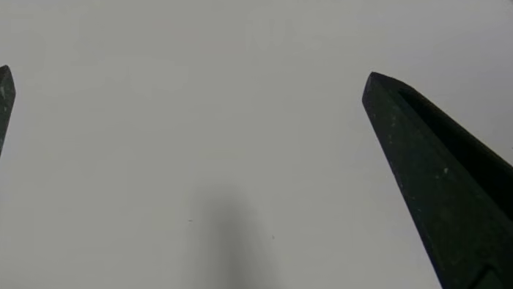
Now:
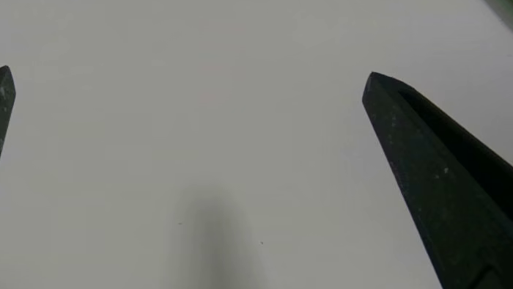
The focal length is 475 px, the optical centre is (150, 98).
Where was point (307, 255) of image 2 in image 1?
[319, 248]
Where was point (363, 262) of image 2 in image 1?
[376, 253]
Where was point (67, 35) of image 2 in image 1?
[73, 37]
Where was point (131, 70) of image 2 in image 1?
[137, 68]
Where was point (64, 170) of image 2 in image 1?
[74, 171]
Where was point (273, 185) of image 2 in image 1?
[283, 178]
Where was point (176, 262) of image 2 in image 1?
[187, 258]
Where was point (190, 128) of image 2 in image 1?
[198, 125]
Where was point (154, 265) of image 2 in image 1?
[165, 262]
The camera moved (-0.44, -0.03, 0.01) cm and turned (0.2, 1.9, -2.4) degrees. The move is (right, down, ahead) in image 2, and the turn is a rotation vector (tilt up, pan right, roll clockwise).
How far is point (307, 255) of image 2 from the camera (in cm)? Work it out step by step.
In image 1: (319, 248)
Lens distortion: small
With the camera's turn undone = (319, 248) rotated by (-0.2, -1.9, 2.4) degrees = (295, 255)
Shift in x = 295 − 307 = -12 px
Pixels from centre = 295 − 150 = 145 px
Depth = (focal length × move right − pixels from centre × move ahead) ÷ shift = (475 × (-0.44) − 145 × 0.01) ÷ (-12) = (-209 − 1.45) ÷ (-12) = -210.45 ÷ (-12) = 17.5 cm
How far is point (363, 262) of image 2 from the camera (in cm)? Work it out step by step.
In image 1: (376, 253)
Lens distortion: small
With the camera's turn undone = (376, 253) rotated by (-0.2, -1.9, 2.4) degrees = (351, 261)
Shift in x = 351 − 363 = -12 px
Pixels from centre = 351 − 150 = 201 px
Depth = (focal length × move right − pixels from centre × move ahead) ÷ shift = (475 × (-0.44) − 201 × 0.01) ÷ (-12) = (-209 − 2.01) ÷ (-12) = -211.01 ÷ (-12) = 17.6 cm
